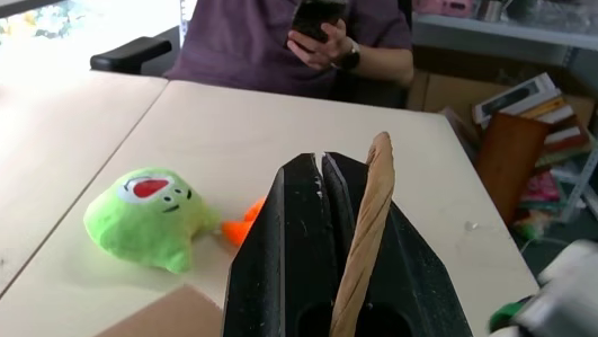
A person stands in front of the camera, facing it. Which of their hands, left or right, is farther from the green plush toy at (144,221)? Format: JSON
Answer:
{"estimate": "left"}
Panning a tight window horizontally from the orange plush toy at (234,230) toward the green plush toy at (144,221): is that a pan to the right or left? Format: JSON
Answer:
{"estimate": "left"}
